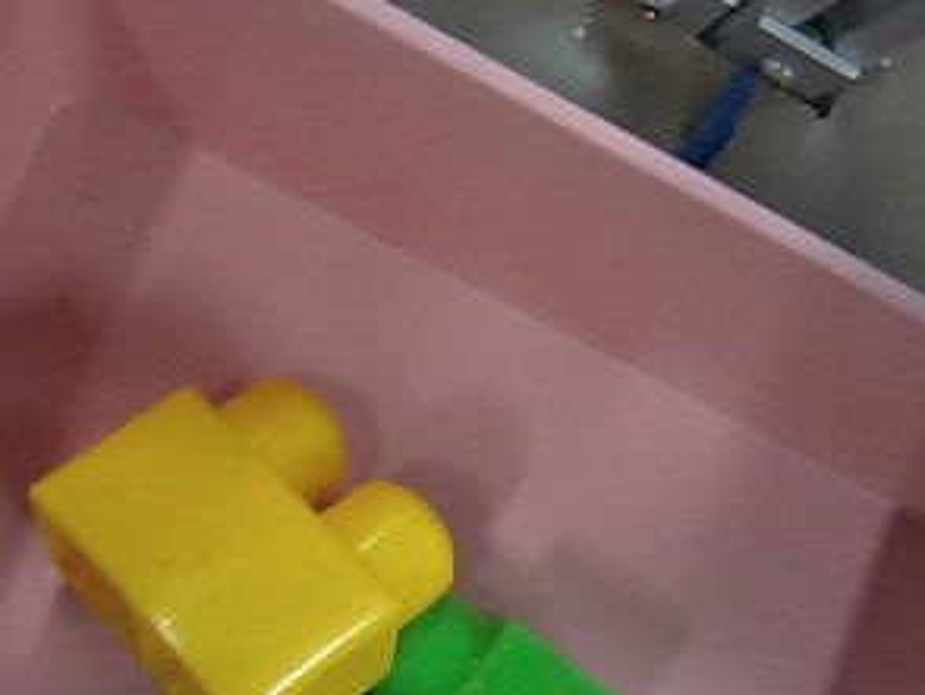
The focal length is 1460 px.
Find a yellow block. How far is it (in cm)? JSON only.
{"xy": [265, 605], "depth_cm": 27.3}
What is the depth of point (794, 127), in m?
0.344
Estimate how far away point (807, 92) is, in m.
0.337
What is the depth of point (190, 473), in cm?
28.4
